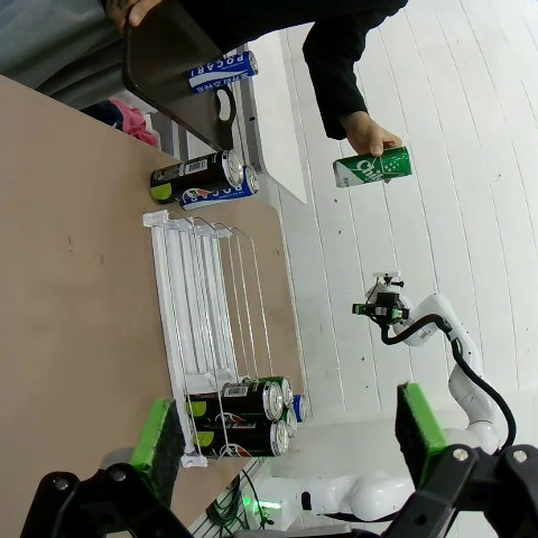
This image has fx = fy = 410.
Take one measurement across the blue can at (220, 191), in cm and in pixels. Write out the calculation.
Actual size ≈ 13.3 cm
Edge pixels: (183, 208), (256, 177)
Apparent size = √((256 - 183)² + (208 - 177)²) = 79 px
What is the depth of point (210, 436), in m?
0.552
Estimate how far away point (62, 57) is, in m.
0.647
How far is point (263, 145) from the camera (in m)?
1.243
